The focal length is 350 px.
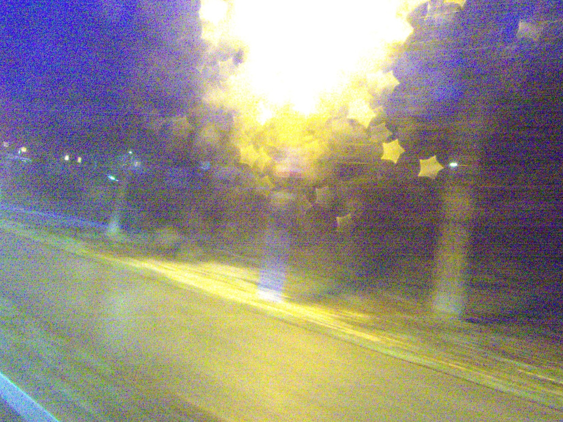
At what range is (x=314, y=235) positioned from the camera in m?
13.0

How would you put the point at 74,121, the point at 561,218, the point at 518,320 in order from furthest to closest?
the point at 74,121, the point at 561,218, the point at 518,320

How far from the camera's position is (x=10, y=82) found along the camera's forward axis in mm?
11402

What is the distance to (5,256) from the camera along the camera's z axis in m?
6.81

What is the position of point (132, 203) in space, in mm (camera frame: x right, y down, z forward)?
(-13678, -622, 32485)

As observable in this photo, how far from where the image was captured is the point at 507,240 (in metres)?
9.28

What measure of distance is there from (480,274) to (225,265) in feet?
22.2

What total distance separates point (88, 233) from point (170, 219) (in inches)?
663

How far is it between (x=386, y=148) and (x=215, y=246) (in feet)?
33.7

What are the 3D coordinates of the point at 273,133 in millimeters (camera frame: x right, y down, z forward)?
(-127, -1226, 5745)

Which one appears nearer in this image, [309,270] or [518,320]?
[518,320]

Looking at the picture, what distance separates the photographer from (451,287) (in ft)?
21.5

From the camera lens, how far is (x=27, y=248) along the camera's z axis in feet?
26.3

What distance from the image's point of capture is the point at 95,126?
12483 millimetres

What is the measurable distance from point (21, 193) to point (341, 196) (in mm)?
37560

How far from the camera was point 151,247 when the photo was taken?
43.4 feet

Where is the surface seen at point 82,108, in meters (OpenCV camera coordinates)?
(-6.92, -3.42, 12.49)

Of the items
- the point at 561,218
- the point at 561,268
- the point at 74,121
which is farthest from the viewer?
the point at 74,121

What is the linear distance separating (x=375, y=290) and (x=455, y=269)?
2.35 meters

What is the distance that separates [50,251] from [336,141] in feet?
22.5

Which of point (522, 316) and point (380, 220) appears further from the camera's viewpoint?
point (380, 220)

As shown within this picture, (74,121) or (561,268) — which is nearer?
(561,268)

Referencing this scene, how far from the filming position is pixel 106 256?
28.4 feet
